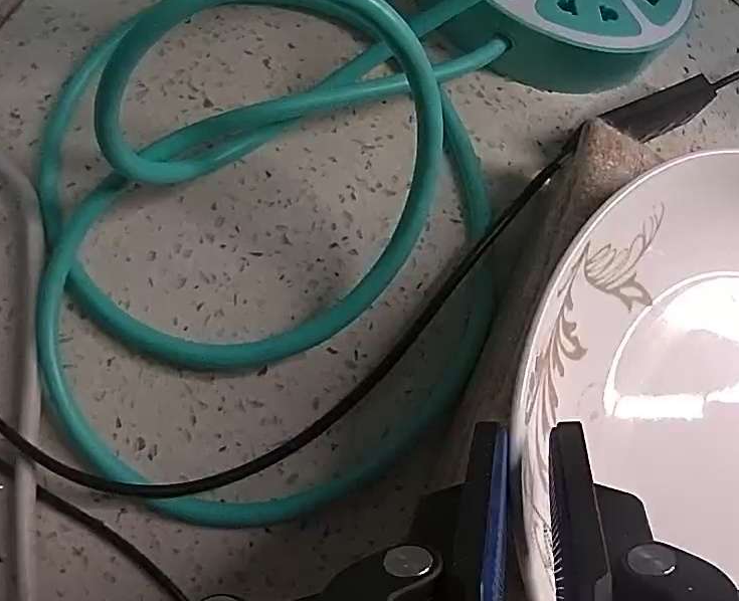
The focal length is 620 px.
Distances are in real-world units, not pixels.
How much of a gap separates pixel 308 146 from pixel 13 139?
0.340 feet

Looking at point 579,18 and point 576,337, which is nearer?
point 576,337

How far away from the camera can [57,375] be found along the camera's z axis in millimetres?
155

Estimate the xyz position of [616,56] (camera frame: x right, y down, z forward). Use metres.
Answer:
(0.083, -0.086, 0.191)

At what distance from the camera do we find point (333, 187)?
19.2cm

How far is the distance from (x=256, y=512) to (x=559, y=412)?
0.085 m

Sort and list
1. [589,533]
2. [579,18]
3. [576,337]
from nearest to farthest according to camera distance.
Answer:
[589,533] < [576,337] < [579,18]

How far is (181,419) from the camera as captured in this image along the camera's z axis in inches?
6.63

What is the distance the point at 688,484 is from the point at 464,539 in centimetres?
9.8

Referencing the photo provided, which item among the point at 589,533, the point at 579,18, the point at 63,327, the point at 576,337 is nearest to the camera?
the point at 589,533

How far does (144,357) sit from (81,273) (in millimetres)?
30

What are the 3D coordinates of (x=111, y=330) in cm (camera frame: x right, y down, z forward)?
(-7.5, 0.9, 16.8)

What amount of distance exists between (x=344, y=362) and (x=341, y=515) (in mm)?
44

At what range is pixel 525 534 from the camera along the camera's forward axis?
0.366 feet

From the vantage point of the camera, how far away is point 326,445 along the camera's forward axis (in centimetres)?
17.2

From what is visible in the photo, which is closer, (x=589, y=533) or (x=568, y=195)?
(x=589, y=533)

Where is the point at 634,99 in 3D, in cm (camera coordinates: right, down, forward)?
(10.1, -8.0, 21.7)

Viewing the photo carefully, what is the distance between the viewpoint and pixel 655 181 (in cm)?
14.2

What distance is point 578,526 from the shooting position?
85 mm

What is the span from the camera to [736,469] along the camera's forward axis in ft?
0.497

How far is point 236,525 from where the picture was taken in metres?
0.160

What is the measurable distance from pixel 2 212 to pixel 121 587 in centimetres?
11.6
